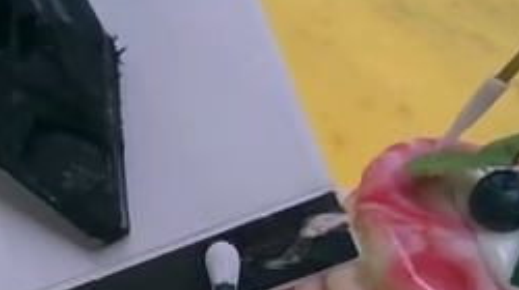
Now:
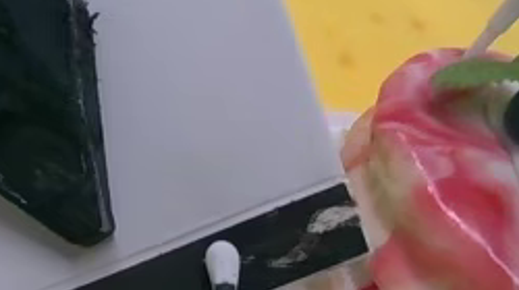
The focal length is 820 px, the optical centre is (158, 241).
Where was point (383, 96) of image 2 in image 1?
[365, 179]
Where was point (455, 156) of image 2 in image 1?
[426, 234]
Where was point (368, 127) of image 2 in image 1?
[351, 206]
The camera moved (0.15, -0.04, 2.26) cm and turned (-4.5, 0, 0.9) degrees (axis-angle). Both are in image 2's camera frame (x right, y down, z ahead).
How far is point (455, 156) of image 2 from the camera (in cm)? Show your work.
Match in image 1: (426, 234)
Lens distortion: small
Corrected for the turn = (426, 234) rotated by (4.5, 0, -0.9) degrees = (426, 165)
Disparity in x = 426 − 455 = -29 px
Pixels from centre = 426 − 158 = 268 px
Depth = (focal length × move right − pixels from centre × move ahead) ÷ disparity = (820 × 0.15 − 268 × 2.26) ÷ (-29) = (123 − 605.68) ÷ (-29) = -482.68 ÷ (-29) = 16.6 cm
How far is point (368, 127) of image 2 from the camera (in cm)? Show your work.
Match in image 1: (351, 206)
Lens distortion: small
Corrected for the turn = (351, 206) rotated by (4.5, 0, -0.9) degrees = (351, 138)
Disparity in x = 351 − 368 = -17 px
Pixels from centre = 351 − 158 = 193 px
Depth = (focal length × move right − pixels from centre × move ahead) ÷ disparity = (820 × 0.15 − 193 × 2.26) ÷ (-17) = (123 − 436.18) ÷ (-17) = -313.18 ÷ (-17) = 18.4 cm
